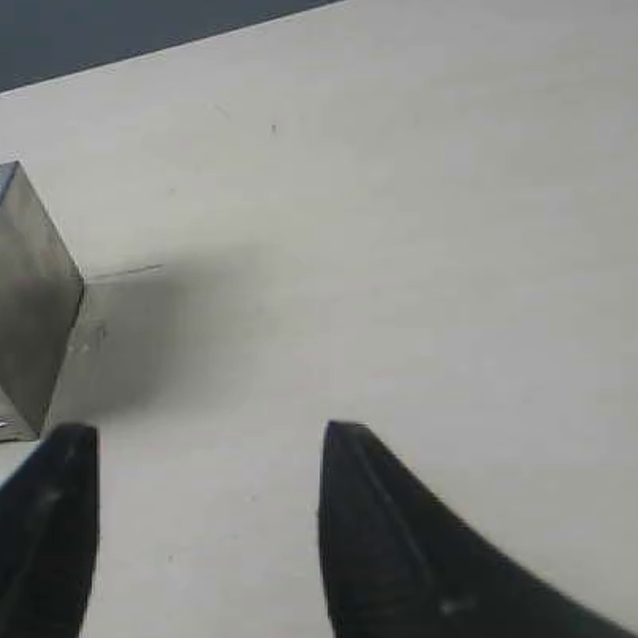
Approach-axis distance from fingertips to the rack at 5,304, please.
a. 23 centimetres
b. 11 centimetres
c. 32 centimetres
d. 16 centimetres
a. 23 centimetres
Should the jaws be shifted right to match up with the rack at 5,304?
a. Yes
b. No
b. No
